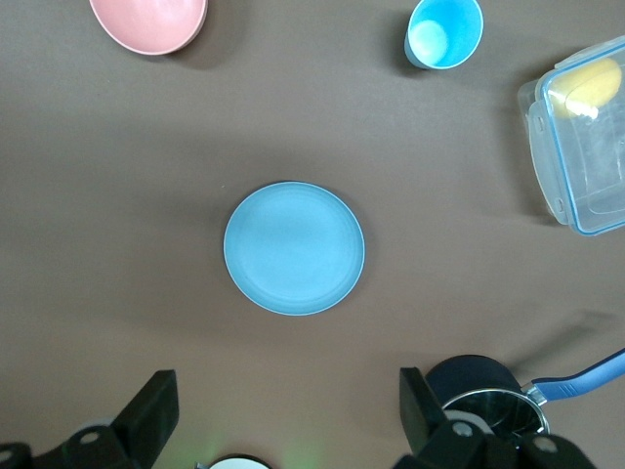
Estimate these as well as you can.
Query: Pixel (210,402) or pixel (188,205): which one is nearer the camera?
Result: pixel (188,205)
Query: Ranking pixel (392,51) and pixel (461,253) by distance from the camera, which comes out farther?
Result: pixel (461,253)
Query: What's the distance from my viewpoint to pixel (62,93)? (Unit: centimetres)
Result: approx. 50.6 cm
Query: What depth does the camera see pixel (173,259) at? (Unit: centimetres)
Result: approx. 57.0 cm
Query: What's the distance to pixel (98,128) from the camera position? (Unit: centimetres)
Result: approx. 51.8 cm
